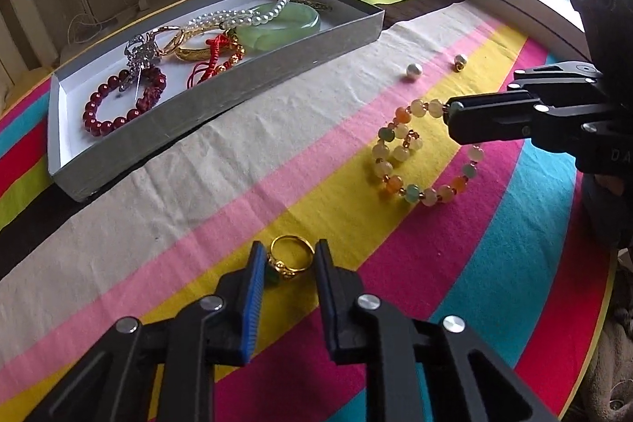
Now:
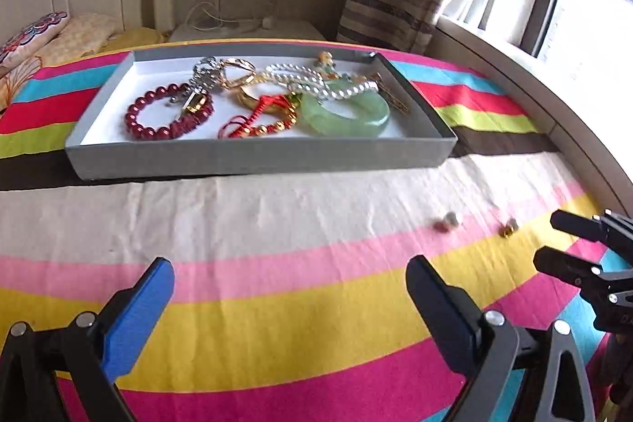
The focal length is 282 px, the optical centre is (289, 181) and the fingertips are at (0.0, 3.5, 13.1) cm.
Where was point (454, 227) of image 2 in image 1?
[418, 76]
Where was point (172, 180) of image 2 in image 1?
[170, 147]
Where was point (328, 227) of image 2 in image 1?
[327, 112]
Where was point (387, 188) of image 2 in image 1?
[350, 68]
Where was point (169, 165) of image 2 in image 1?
[158, 136]
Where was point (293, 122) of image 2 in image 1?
[242, 52]
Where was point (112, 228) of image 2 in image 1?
[142, 219]
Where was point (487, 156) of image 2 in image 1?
[409, 20]
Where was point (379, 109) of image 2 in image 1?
[306, 14]
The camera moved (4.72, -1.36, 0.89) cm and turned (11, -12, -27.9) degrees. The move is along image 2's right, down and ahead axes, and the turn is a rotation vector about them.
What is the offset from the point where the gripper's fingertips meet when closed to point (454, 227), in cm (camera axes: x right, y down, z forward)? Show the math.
Match in image 1: (418, 76)
Lens distortion: too large to triangulate
Estimated depth ≈ 16.4 cm
Right of the camera ≈ 11.1 cm
Down from the camera ≈ 3.1 cm
Offset = (right, down, depth) - fingertips = (11.1, 3.1, 16.4) - (0.0, 3.5, 13.1) = (11.1, -0.4, 3.3) cm
Between the fingers? no
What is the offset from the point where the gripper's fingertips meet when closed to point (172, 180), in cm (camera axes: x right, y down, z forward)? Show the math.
Match in image 1: (170, 147)
Lens distortion: small
With the camera's turn undone = (170, 147) rotated by (-11, 12, 27.9) degrees = (249, 165)
Shift in x = 249 - 172 = 77 px
Pixels from centre = 249 - 289 = -40 px
Depth = (focal length · move right - pixels from centre · move ahead) / shift = (282 · 4.72 - (-40) · 0.89) / 77 = (1331.04 - (-35.6)) / 77 = 1366.64 / 77 = 17.7 cm
Right of the camera ≈ -7.8 cm
Down from the camera ≈ -0.1 cm
Offset = (right, down, depth) - fingertips = (-7.8, -0.1, 17.7) - (0.0, 3.5, 13.1) = (-7.8, -3.6, 4.6) cm
Between the fingers? no
